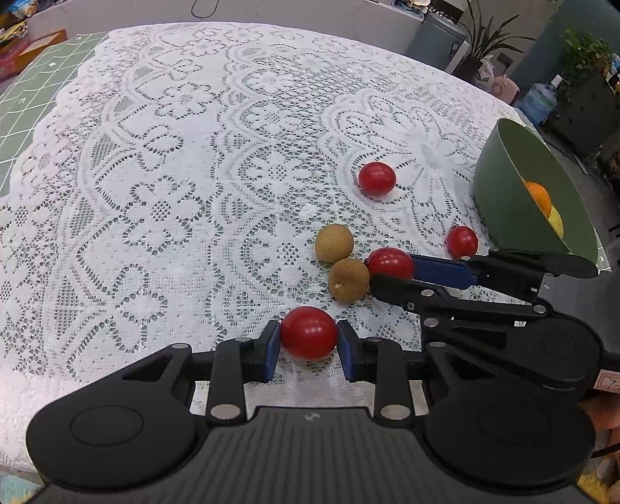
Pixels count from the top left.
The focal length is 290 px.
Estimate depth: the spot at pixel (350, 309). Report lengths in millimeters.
about 195mm
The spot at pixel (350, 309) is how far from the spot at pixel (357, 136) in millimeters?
about 183mm
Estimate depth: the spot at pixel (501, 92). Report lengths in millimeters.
about 1617mm
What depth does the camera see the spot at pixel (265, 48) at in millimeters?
about 327mm
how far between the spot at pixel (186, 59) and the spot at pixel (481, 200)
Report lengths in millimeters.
about 388mm
